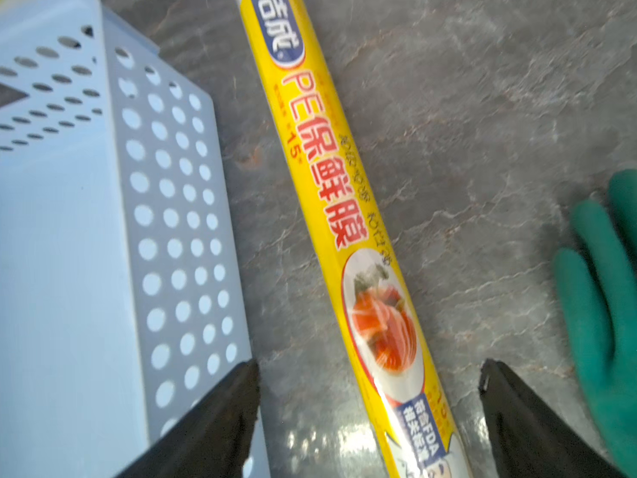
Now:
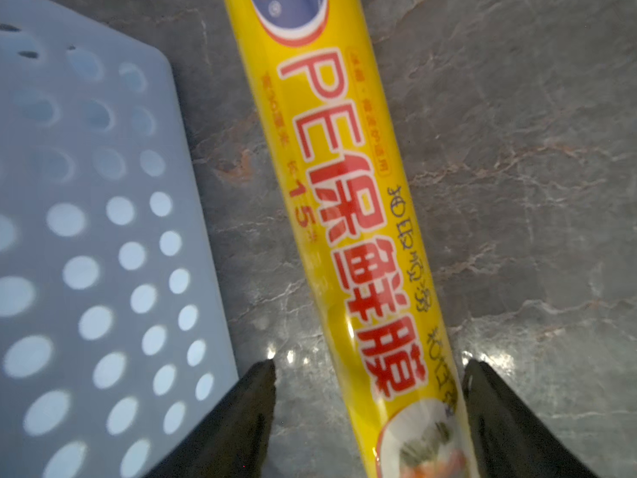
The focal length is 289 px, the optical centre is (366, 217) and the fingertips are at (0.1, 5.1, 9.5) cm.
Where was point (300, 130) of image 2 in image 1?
[292, 108]
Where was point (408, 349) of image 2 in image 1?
[354, 217]
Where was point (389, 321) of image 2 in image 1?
[343, 200]
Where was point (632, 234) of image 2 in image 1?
[483, 161]
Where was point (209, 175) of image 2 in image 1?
[233, 165]
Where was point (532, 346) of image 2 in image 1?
[443, 242]
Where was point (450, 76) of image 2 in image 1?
[374, 90]
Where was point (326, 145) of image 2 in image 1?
[305, 113]
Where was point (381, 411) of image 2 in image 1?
[341, 256]
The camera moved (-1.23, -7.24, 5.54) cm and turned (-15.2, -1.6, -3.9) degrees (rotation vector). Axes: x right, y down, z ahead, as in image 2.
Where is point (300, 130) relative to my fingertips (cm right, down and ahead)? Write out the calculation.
Match in image 1: (292, 108)
Lens distortion: small, but non-square pixels can throw off triangulation
Depth by eye: about 7.6 cm
Right of the camera: about -1.7 cm
Down from the camera: about -2.1 cm
Offset = (right, down, depth) - fingertips = (-1.7, -2.1, 7.6) - (0.1, 5.1, 9.5) = (-1.8, -7.2, -1.9) cm
Between the fingers? no
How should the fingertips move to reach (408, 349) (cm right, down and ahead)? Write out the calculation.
Match in image 1: (354, 217)
Lens distortion: small
With the camera's turn undone = (354, 217) rotated by (15.2, 1.6, 3.9) degrees = (365, 138)
Shift in y = 138 - 349 = -211 px
Pixels from centre = 138 - 217 = -79 px
Depth = (focal length * move down - pixels from centre * move ahead) / shift = (289 * (-7.24) - (-79) * 5.54) / (-211) = (-2092.36 - (-437.66)) / (-211) = -1654.7 / (-211) = 7.8 cm
Right of the camera: about 1.1 cm
Down from the camera: about 3.3 cm
Offset = (right, down, depth) - fingertips = (1.1, 3.3, 7.8) - (0.1, 5.1, 9.5) = (1.0, -1.8, -1.7) cm
Between the fingers? no
